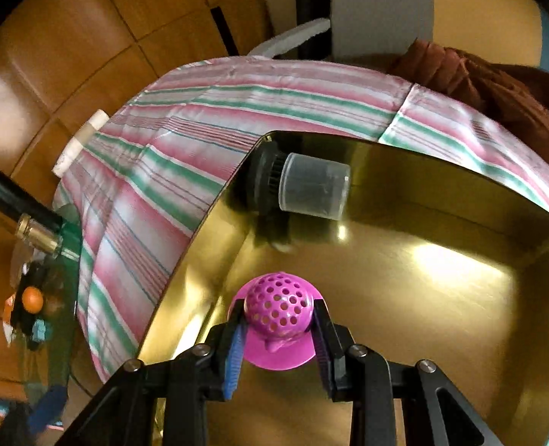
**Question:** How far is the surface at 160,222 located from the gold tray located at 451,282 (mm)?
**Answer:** 282mm

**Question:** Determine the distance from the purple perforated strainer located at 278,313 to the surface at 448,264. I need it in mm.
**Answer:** 137mm

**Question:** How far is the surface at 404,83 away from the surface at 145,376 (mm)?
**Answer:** 410mm

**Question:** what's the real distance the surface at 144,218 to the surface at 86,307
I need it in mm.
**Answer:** 140mm

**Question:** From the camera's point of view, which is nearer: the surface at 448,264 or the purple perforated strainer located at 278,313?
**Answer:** the purple perforated strainer located at 278,313

